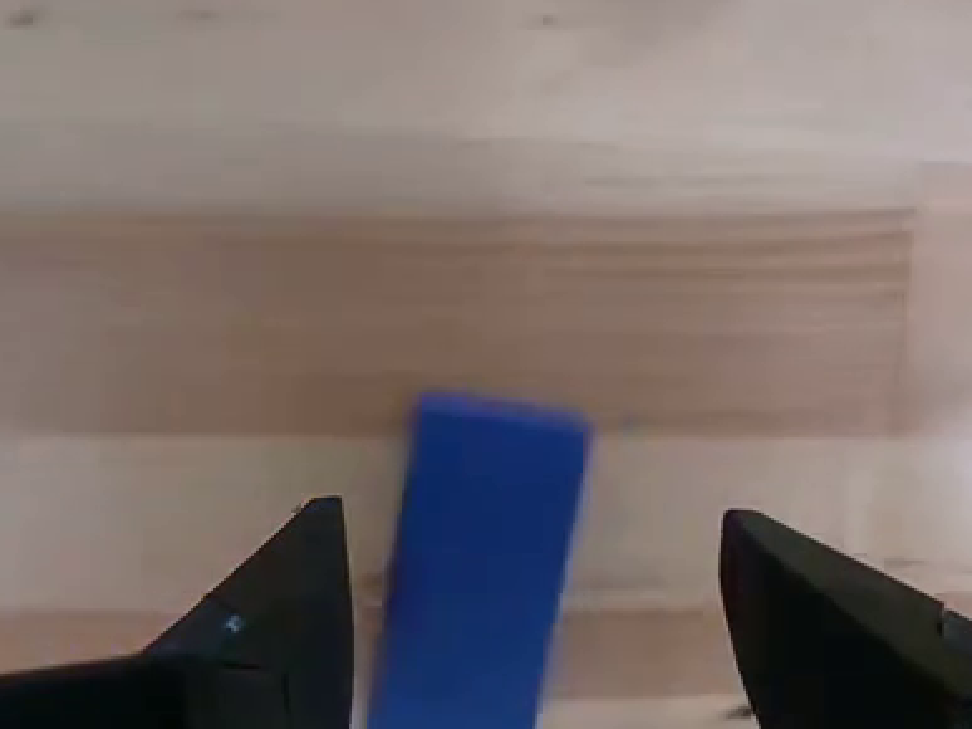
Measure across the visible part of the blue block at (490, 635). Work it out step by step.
Actual size ≈ 2.5 cm
Edges: (386, 620), (550, 645)
Apparent size = √((550 − 386)² + (645 − 620)²) = 166 px
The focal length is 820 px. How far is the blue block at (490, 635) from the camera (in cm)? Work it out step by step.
Distance = focal length × actual size / apparent size = 820 × 2.5 / 166 = 12.3 cm
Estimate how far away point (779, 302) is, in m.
0.13
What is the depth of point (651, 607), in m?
0.13
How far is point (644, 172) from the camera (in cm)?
12.2
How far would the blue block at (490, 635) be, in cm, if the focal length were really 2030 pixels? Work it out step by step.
Distance = focal length × actual size / apparent size = 2030 × 2.5 / 166 = 30.6 cm
